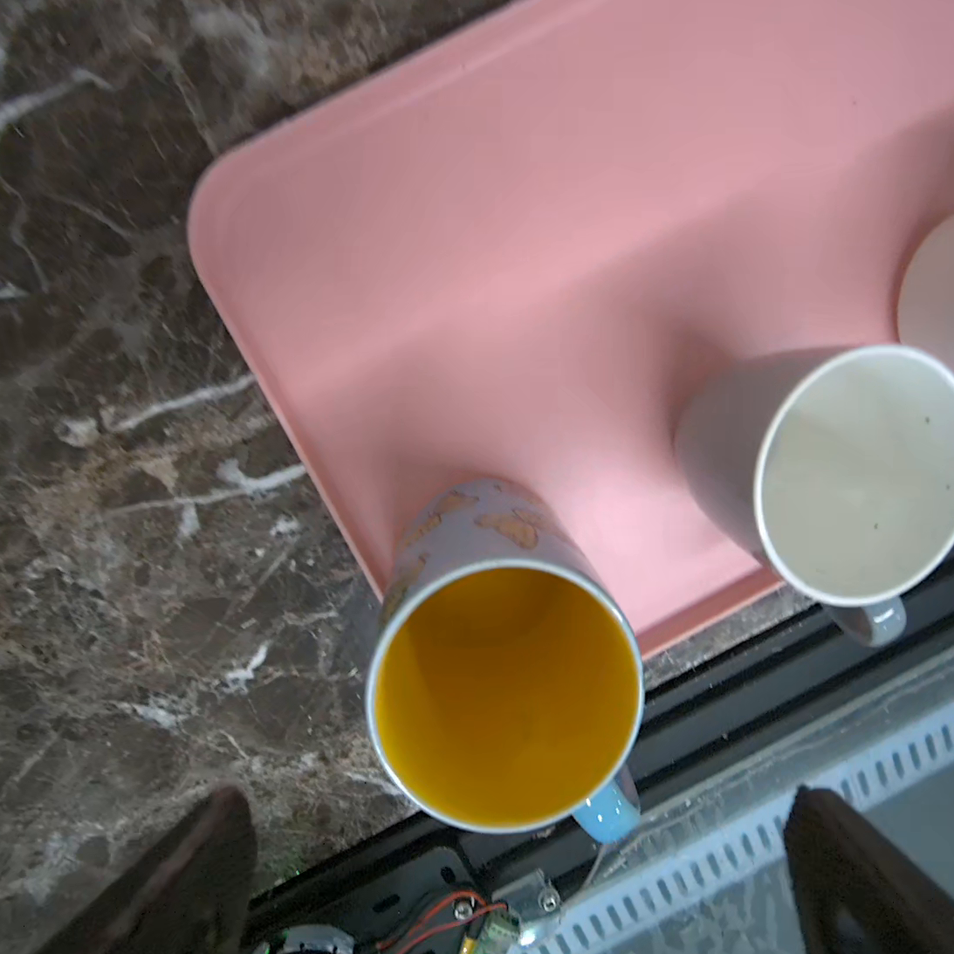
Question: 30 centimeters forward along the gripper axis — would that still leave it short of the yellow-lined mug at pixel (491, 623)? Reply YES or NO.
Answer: NO

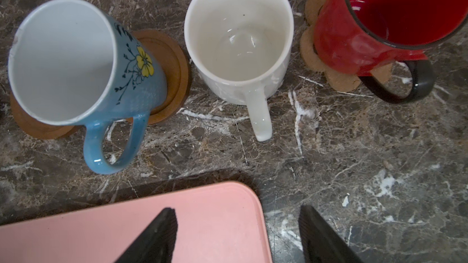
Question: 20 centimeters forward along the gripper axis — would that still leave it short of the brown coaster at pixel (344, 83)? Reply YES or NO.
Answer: NO

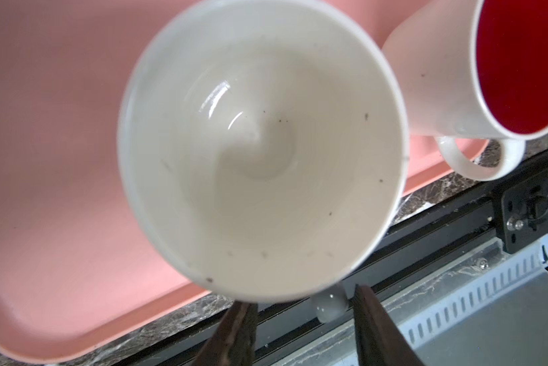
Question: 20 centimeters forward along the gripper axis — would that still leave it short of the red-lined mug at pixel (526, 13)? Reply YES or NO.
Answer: NO

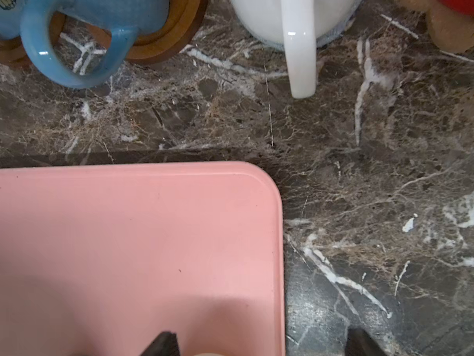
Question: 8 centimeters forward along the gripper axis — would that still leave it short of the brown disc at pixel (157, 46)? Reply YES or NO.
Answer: YES

